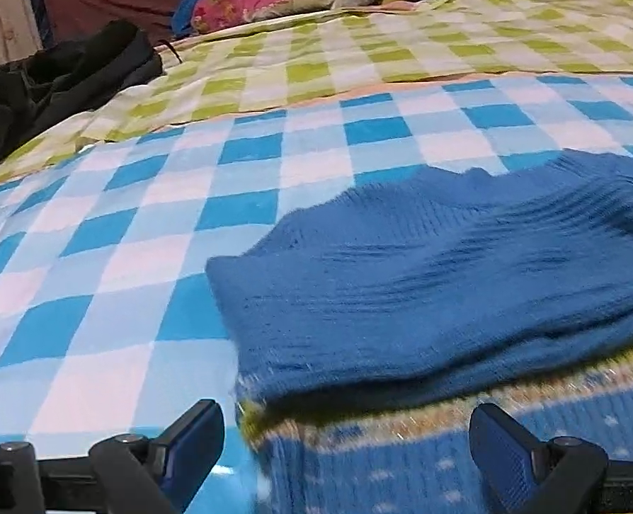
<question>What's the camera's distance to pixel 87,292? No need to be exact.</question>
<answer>approximately 31 cm</answer>
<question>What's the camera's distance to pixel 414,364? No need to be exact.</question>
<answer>approximately 19 cm</answer>
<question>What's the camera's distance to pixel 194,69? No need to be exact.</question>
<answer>approximately 84 cm</answer>
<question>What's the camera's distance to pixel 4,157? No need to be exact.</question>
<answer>approximately 69 cm</answer>
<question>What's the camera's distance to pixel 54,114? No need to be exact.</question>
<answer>approximately 78 cm</answer>
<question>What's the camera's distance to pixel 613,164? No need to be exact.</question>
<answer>approximately 32 cm</answer>
